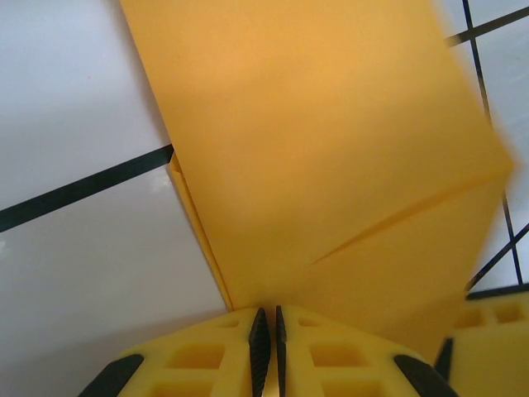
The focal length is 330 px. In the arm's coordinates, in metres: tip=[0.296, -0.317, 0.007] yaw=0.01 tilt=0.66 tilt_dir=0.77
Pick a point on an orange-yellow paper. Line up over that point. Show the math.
Orange-yellow paper: pixel (342, 167)
Spot straight below the gripper: (267, 319)
Offset right in the image ≈ 0.026 m
Offset up in the image ≈ 0.044 m
Image right, in the arm's axes = (cos(yaw), sin(yaw)) = (cos(0.01), sin(0.01)) = (1.000, 0.010)
Image up, in the arm's axes = (-sin(yaw), cos(yaw)) = (-0.010, 1.000)
Move = offset right × image right + offset up × image up = 0.026 × (1.000, 0.010) + 0.044 × (-0.010, 1.000) = (0.026, 0.044) m
Target = tip + move = (0.296, -0.317) + (0.026, 0.044) = (0.322, -0.273) m
Length of the move = √(0.026² + 0.044²) = 0.051 m
Lined up before moving (within 0.02 m)? 0.051 ≥ 0.02, so no
